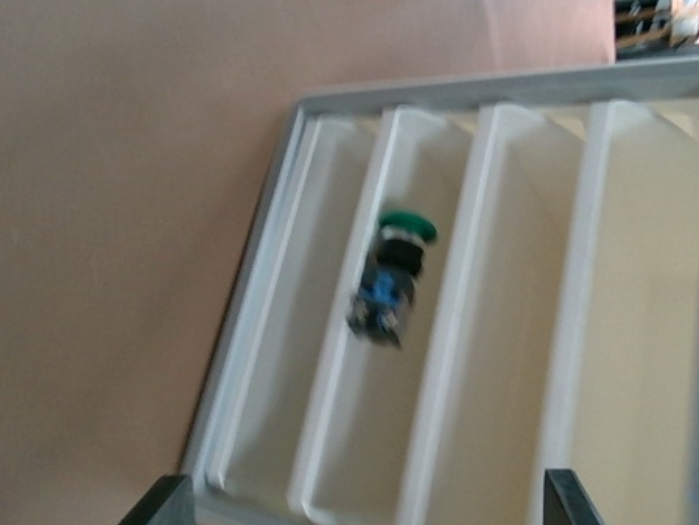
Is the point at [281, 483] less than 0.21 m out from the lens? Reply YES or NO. NO
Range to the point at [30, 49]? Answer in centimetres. approximately 28.9 cm
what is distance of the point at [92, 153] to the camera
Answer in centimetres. approximately 31.9 cm
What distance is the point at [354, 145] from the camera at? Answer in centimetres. approximately 42.3 cm
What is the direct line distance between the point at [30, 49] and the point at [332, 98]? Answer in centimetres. approximately 18.8 cm
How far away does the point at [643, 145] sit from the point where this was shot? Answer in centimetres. approximately 32.2 cm
